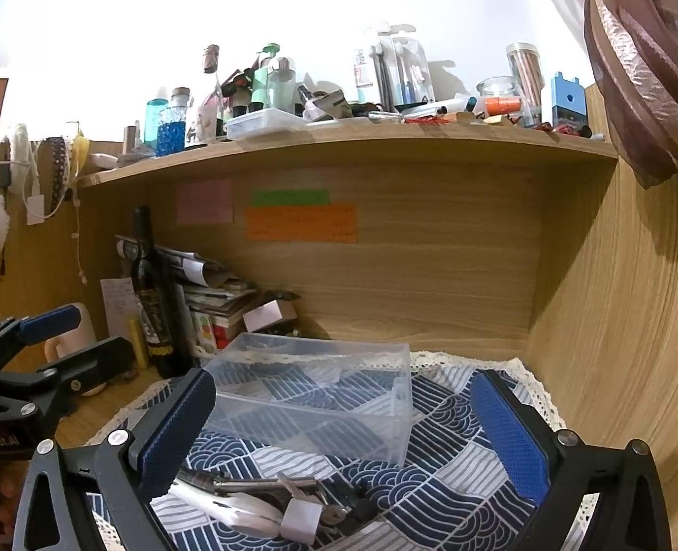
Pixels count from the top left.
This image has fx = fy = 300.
How far away does the spot at pixel [402, 502] sit from the point where this was shot?
(A) 231 millimeters
(B) 124 millimeters
Answer:
A
How far away does the spot at pixel [260, 370] sit from the point where this was shot?
(A) 467 millimeters
(B) 245 millimeters
Answer:
A
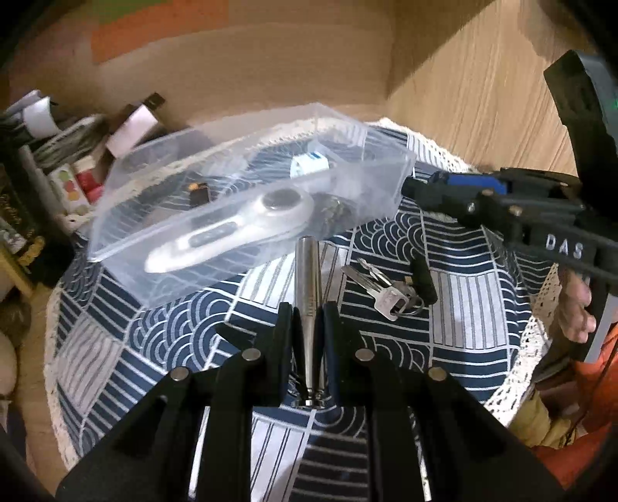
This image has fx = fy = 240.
How far away does the spot at pixel [447, 285] sit from the point where this was shot?
(A) 47 millimeters
(B) 92 millimeters
(C) 354 millimeters
(D) 181 millimeters
Answer:
D
How far away does the spot at pixel [274, 274] sit from the point where this was shot?
(A) 261 millimeters
(B) 182 millimeters
Answer:
B
